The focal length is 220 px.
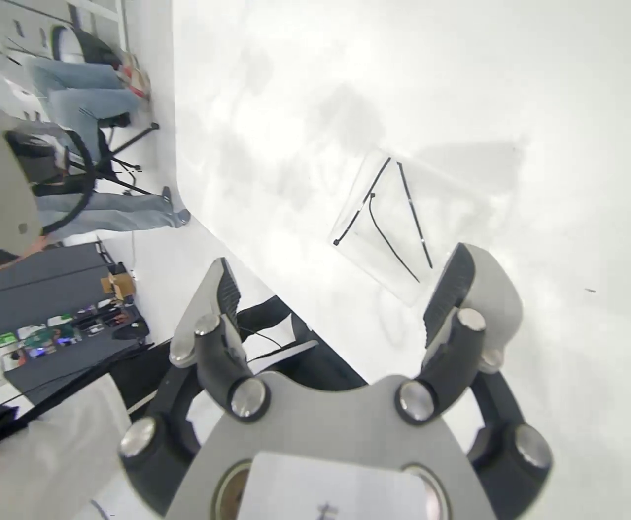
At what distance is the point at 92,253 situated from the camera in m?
3.65

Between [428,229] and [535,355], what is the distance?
0.401ft

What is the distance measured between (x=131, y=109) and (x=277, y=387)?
2623 millimetres

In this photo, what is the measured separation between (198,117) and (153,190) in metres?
2.63

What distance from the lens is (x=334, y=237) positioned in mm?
248

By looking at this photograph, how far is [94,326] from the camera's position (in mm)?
3600

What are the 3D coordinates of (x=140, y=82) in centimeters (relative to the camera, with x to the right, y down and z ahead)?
(-163.0, -134.5, 184.0)

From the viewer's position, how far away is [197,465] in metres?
0.05

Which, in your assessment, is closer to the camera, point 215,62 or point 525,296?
point 525,296

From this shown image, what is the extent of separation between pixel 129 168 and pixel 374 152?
3.27 metres

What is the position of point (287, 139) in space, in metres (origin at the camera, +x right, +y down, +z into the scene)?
(-0.054, -0.119, 0.250)

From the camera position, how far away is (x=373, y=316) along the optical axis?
243 mm

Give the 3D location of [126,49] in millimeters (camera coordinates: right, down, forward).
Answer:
(-1738, -1618, 1822)

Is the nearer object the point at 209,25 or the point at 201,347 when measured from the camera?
the point at 201,347

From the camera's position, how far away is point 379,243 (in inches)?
8.53

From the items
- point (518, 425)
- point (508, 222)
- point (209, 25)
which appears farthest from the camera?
point (209, 25)

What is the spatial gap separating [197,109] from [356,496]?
442 millimetres

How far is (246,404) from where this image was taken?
0.185ft

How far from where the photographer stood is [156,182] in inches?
87.70

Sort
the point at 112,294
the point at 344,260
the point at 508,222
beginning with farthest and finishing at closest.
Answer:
the point at 112,294
the point at 344,260
the point at 508,222

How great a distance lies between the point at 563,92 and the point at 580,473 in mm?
277

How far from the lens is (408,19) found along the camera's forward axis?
16.0 centimetres

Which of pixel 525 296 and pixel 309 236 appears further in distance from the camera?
pixel 309 236
